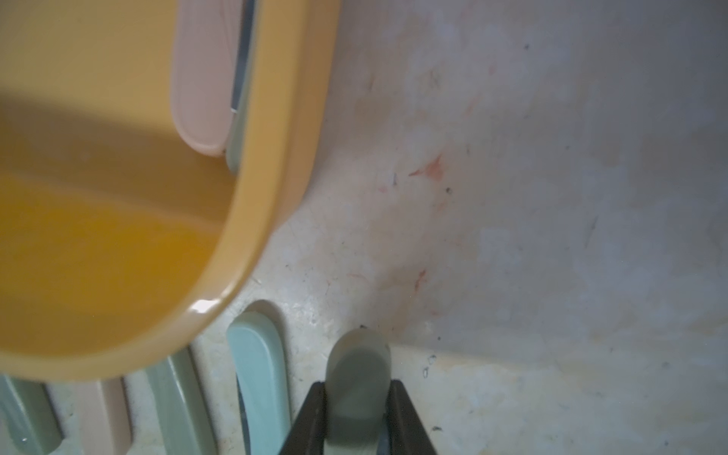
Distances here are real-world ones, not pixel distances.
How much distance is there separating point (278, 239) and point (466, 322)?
0.084 meters

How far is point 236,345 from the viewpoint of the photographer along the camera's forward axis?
10.8 cm

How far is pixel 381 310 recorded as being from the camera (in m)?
0.108

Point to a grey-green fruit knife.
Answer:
[356,370]

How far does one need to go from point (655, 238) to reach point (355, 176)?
0.367ft

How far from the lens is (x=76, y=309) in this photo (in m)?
0.064

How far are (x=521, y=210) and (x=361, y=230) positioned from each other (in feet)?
0.197

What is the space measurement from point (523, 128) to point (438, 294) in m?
0.064

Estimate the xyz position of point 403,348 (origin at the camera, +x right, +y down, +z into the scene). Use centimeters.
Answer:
(1.9, 4.5, 11.1)

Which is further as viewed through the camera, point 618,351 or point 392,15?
point 618,351

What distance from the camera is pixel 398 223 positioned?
9.9 cm

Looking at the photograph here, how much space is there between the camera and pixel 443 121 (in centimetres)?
9.0

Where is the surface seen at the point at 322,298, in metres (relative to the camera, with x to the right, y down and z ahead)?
(-0.016, 0.025, 0.109)

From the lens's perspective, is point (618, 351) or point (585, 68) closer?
point (585, 68)

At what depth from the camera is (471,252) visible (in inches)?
3.92

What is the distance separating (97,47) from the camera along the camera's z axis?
8.9 cm

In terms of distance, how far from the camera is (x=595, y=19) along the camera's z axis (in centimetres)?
8.0

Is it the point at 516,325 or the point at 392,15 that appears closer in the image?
the point at 392,15
